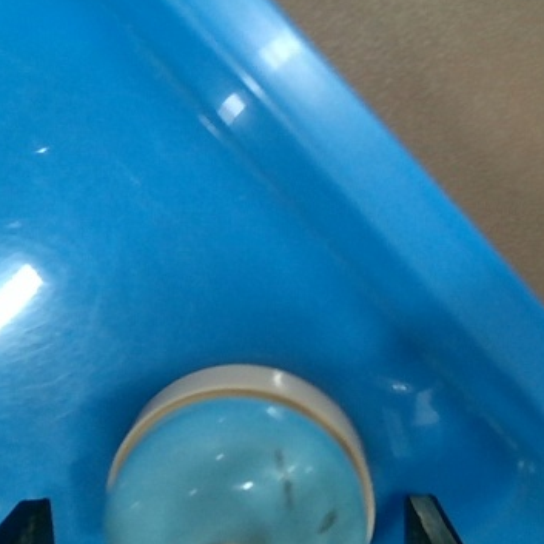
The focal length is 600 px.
<question>How far am I from the blue bell at (238, 527), measured at the fingertips (inches)? Roughly is fine.</question>
<answer>roughly 2 in</answer>
